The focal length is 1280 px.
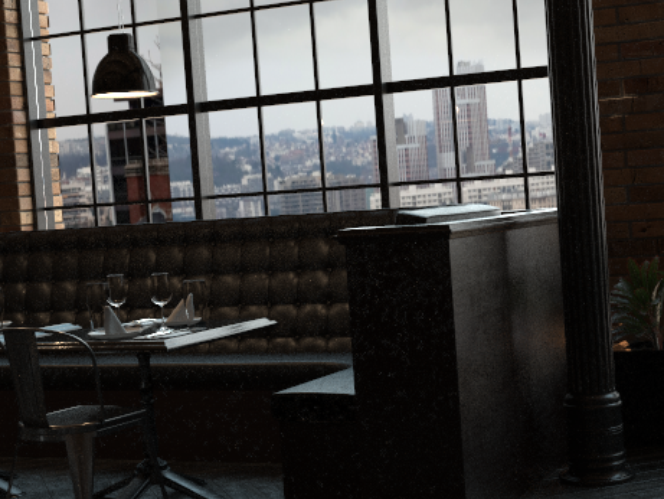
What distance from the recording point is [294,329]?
6738 millimetres

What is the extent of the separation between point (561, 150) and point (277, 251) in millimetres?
2017

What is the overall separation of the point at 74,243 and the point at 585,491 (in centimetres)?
355

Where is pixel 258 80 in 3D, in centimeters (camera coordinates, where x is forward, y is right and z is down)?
(750, -42, -99)

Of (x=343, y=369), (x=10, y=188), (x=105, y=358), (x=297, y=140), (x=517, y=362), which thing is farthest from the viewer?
(x=10, y=188)

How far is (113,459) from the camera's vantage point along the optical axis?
6.77 m

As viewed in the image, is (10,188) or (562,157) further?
(10,188)

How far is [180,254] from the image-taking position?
7.14 metres

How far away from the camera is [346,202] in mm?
7296

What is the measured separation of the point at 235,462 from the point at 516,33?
2.66m

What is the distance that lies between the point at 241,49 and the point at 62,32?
130 cm

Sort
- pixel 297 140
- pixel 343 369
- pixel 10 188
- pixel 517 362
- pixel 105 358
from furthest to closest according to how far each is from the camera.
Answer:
pixel 10 188 → pixel 297 140 → pixel 105 358 → pixel 343 369 → pixel 517 362

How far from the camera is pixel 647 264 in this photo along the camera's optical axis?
610 centimetres

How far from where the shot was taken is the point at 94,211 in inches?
319

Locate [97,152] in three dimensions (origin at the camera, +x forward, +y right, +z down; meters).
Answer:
(8.08, -1.45, -0.60)

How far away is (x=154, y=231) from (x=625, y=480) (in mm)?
3136

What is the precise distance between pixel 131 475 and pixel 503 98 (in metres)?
2.77

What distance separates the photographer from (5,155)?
818cm

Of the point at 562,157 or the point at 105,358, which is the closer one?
the point at 562,157

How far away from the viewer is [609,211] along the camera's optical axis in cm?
637

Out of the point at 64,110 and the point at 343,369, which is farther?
the point at 64,110

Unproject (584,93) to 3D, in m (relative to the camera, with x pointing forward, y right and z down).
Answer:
(5.27, 1.05, -0.65)

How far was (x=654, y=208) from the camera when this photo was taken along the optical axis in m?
6.26
